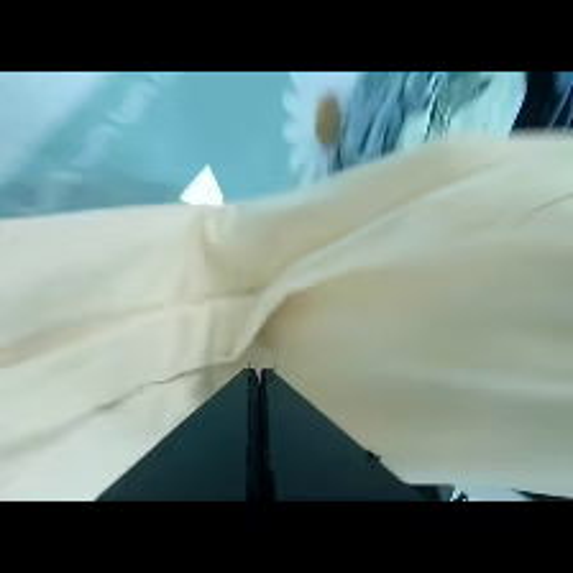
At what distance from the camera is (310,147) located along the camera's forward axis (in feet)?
1.42

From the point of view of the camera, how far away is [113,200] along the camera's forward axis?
0.993 feet

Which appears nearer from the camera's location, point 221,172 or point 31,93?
point 31,93

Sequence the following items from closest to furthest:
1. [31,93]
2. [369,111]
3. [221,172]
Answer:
[31,93] < [221,172] < [369,111]

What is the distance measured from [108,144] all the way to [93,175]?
0.058 feet

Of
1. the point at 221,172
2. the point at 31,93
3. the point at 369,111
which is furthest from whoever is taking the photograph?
the point at 369,111

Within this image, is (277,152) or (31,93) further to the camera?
(277,152)

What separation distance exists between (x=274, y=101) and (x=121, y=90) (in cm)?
12.6

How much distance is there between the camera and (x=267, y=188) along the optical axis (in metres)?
0.40

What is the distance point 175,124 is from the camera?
328 mm

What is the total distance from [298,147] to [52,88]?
19.2 cm

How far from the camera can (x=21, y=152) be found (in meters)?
0.26

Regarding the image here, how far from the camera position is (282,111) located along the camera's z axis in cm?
40.1

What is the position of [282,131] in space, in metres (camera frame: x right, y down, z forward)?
(0.010, -0.108, 0.404)

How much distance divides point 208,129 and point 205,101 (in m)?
0.01

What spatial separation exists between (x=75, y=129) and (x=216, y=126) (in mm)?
95

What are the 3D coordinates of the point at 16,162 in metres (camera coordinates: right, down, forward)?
(-0.106, -0.057, 0.260)

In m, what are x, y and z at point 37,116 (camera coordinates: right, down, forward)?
(-0.099, -0.077, 0.264)

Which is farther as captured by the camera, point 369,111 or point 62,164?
point 369,111

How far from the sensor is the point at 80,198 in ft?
0.94

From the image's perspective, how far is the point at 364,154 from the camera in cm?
48.8

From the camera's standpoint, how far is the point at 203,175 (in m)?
0.35

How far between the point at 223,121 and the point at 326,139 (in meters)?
0.11
